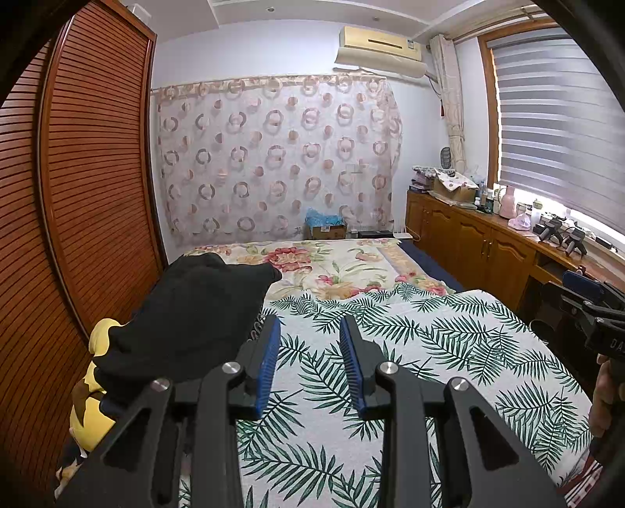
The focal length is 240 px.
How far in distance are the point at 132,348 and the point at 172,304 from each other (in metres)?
0.077

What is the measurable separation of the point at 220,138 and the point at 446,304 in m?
2.021

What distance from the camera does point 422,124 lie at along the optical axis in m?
1.945

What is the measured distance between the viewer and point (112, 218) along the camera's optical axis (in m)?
0.713

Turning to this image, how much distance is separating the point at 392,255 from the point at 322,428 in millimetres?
1238

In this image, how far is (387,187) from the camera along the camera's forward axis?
212.7 centimetres

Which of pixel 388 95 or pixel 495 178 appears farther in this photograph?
pixel 388 95

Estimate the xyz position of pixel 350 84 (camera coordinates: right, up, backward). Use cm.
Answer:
(34.9, 156.0, -171.3)

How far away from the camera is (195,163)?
1.797 meters

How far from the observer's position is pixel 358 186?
2104 mm

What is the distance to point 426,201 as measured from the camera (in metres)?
1.925

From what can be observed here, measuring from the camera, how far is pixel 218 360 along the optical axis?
0.713ft

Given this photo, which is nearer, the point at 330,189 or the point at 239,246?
the point at 239,246

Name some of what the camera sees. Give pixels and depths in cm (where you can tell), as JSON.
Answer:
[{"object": "black garment", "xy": [188, 313], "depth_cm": 24.8}, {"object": "slatted wooden wardrobe", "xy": [90, 188]}, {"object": "palm-leaf cover", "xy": [430, 344], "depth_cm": 35.3}]

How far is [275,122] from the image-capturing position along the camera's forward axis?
5.870 feet

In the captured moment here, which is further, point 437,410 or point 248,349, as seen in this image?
point 248,349

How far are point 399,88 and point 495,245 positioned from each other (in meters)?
1.692

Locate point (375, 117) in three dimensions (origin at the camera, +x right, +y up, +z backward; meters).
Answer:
(0.587, 1.291, -1.858)
